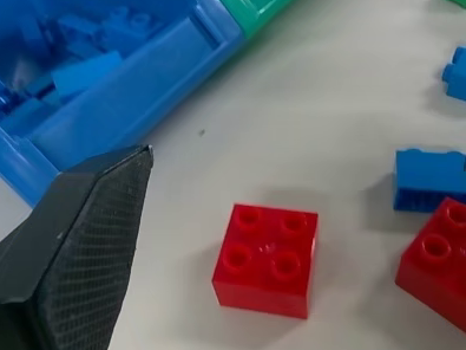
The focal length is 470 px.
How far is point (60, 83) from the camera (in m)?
0.209
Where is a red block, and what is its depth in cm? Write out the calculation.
Position in the image: (267, 260)
Opposite edges: (258, 311), (271, 207)
Apparent size = √((271 − 258)² + (311 − 207)²) = 105 px
Physical size ≈ 3.6 cm
Distance from the camera = focal length × physical size ÷ apparent size = 470 × 3.6 ÷ 105 = 16.1 cm
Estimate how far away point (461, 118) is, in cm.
21.8
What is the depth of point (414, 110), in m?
0.225
